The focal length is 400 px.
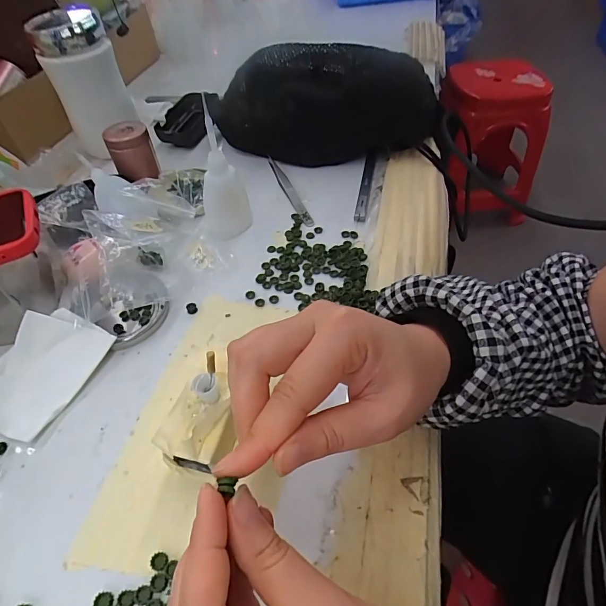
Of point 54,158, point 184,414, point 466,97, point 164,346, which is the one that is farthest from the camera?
point 466,97

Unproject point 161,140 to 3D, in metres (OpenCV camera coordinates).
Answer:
(-0.179, -0.206, 0.509)

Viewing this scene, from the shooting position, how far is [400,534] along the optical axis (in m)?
0.226

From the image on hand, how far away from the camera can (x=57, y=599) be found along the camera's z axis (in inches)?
8.38

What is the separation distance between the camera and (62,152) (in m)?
0.514

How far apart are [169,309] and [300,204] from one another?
0.573 feet

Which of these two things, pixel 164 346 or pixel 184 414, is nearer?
pixel 184 414

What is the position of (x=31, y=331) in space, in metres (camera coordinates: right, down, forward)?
(-0.205, 0.022, 0.304)

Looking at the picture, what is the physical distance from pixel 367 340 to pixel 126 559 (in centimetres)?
18.4

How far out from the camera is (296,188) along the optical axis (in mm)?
438

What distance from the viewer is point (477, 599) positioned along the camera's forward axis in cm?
45.3

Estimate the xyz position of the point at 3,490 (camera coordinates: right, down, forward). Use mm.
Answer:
(-188, 118, 252)

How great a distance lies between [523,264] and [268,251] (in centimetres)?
198.4

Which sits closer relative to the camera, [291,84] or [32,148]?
[291,84]

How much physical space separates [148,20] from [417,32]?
47.9 centimetres

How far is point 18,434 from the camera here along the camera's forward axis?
270 millimetres

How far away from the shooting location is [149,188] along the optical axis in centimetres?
39.0

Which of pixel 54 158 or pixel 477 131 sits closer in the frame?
pixel 54 158

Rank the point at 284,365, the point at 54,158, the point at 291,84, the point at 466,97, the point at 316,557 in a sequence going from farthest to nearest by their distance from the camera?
1. the point at 466,97
2. the point at 54,158
3. the point at 291,84
4. the point at 316,557
5. the point at 284,365

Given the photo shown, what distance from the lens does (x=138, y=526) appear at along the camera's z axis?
0.234m

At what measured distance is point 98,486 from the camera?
0.816 ft

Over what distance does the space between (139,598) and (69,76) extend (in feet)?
1.609

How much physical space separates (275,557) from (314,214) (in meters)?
0.320
